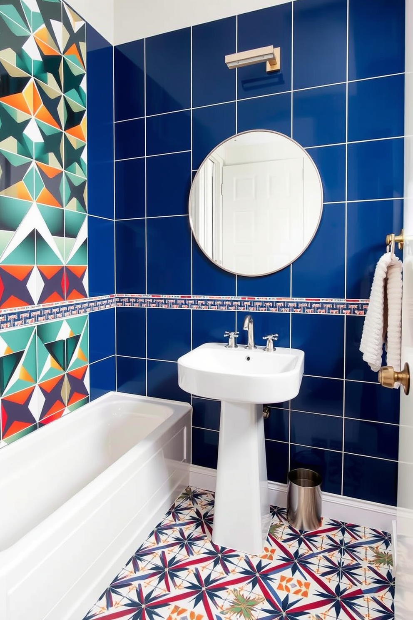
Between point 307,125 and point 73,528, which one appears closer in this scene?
point 73,528

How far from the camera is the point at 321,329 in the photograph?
2.04m

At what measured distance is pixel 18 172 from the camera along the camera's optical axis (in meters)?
1.77

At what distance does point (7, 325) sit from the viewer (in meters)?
1.74

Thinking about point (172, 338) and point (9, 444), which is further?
point (172, 338)

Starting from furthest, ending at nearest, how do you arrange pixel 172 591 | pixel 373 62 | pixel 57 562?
1. pixel 373 62
2. pixel 172 591
3. pixel 57 562

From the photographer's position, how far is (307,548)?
1842 mm

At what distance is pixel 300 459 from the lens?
7.00 feet

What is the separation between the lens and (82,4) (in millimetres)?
2170

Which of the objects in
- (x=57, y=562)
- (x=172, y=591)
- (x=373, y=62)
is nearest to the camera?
(x=57, y=562)

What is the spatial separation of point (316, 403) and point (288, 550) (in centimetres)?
68

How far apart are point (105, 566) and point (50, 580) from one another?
0.36 m

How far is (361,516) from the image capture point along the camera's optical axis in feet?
6.66

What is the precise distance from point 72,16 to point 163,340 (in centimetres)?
176

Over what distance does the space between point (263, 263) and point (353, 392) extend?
786mm

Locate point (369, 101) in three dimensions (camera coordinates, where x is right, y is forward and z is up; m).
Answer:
(0.76, 1.89, 0.96)

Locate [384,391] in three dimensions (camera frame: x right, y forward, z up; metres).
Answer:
(0.85, 1.95, -0.39)

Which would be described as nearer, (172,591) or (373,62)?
(172,591)

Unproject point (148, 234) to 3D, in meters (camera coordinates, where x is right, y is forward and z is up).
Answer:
(-0.34, 2.39, 0.44)

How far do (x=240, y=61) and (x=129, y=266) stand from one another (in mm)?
1227

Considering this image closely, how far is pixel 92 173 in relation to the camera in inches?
89.9

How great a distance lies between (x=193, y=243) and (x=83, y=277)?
632 millimetres

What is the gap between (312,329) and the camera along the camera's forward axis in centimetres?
206
